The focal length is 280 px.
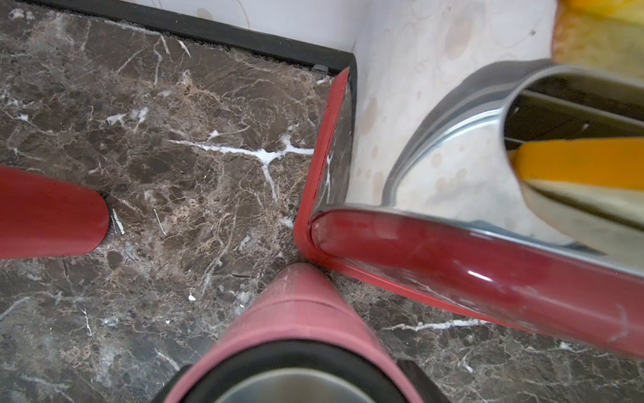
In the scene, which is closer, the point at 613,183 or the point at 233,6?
the point at 613,183

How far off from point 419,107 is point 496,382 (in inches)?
11.22

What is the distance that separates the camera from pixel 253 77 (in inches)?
11.70

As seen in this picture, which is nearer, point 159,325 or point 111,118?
point 159,325

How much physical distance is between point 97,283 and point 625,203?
0.359 meters

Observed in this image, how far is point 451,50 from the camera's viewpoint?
0.368 ft

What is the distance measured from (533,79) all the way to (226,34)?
1.012 feet

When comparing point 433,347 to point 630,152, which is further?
point 433,347

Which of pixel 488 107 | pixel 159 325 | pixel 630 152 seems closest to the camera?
pixel 630 152

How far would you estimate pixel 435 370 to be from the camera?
0.894 ft

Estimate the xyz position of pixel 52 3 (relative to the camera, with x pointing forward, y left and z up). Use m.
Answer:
(0.299, 0.302, 0.206)

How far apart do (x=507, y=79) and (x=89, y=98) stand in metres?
0.360

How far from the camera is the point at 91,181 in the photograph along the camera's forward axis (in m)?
0.269

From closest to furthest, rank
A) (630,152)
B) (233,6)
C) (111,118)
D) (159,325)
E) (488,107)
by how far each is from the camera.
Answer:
(630,152)
(488,107)
(159,325)
(111,118)
(233,6)

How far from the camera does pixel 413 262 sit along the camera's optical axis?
10.6 centimetres

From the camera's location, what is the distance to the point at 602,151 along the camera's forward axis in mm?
83

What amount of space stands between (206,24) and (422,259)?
0.342 meters

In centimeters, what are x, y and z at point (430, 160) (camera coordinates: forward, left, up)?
(10.4, -3.8, 1.3)

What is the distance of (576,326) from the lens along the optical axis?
102 mm

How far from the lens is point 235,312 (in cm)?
26.3

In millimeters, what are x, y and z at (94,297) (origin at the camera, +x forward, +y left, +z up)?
(254, 226, -88)

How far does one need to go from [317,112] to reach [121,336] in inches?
11.23

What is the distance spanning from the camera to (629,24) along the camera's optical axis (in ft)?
0.333
